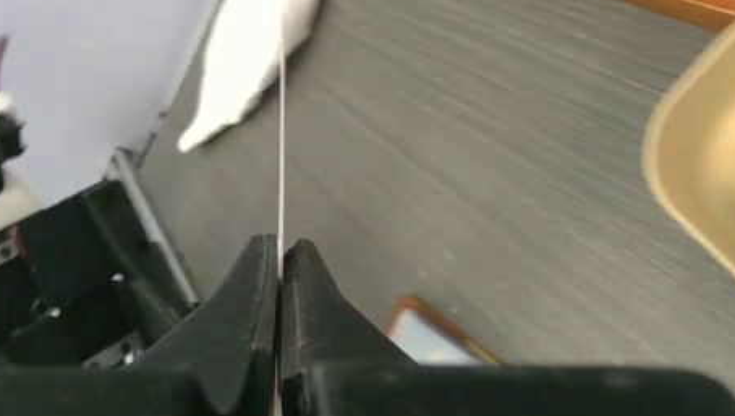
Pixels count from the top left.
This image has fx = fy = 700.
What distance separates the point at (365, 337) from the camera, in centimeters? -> 9.0 centimeters
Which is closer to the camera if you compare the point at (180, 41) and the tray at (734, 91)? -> the tray at (734, 91)
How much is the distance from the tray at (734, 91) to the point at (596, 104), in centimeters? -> 7.8 centimeters
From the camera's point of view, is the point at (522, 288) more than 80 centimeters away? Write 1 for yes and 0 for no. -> 0
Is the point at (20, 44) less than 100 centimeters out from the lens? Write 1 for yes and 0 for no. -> 1
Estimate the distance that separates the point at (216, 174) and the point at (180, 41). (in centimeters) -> 27.6 centimeters
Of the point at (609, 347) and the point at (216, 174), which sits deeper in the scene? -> the point at (216, 174)
